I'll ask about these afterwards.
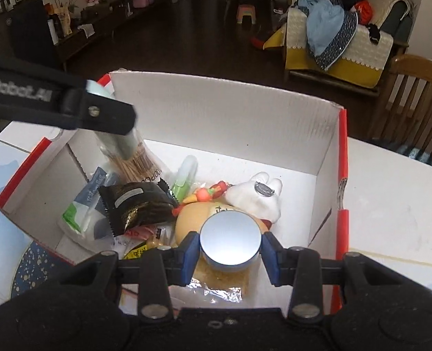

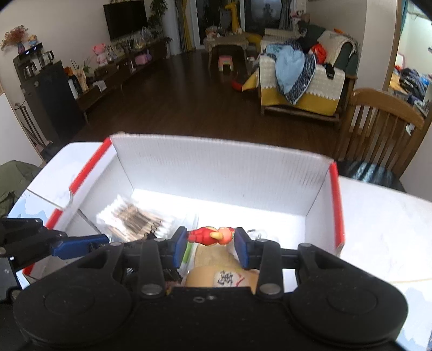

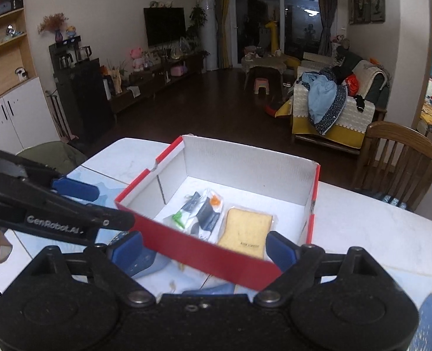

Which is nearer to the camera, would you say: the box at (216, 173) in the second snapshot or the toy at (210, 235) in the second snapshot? The toy is closest.
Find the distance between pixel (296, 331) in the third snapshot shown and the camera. Pixel (296, 331) in the third snapshot shown sits about 41 mm away.
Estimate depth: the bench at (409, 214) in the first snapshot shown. The depth is 265 mm.
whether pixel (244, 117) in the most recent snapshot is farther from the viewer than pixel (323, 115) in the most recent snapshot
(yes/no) yes
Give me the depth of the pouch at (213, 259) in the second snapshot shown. I'd estimate 179 mm.
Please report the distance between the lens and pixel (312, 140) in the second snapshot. Pixel (312, 140) in the second snapshot sits about 1477 mm away.
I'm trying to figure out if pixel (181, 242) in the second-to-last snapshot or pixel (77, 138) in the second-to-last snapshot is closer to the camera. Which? Looks like pixel (181, 242) in the second-to-last snapshot.
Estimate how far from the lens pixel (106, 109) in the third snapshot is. About 2265 mm from the camera.
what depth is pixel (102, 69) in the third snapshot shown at Estimated at 2238 mm.
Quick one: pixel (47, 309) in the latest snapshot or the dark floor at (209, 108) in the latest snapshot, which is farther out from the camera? Probably the dark floor at (209, 108) in the latest snapshot.
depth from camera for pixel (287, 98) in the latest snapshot Roughly 2000 mm.
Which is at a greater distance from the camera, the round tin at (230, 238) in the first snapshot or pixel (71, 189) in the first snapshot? Pixel (71, 189) in the first snapshot, I'd say.
